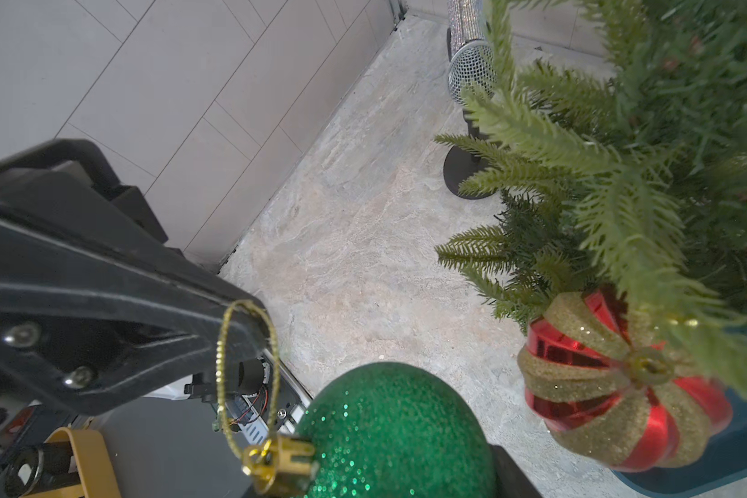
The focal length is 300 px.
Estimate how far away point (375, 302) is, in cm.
54.0
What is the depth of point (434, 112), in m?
0.61
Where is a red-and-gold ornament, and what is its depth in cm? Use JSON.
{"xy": [627, 405], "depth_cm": 11.0}
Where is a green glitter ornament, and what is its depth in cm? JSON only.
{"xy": [404, 481], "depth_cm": 6.4}
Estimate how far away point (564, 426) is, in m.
0.13
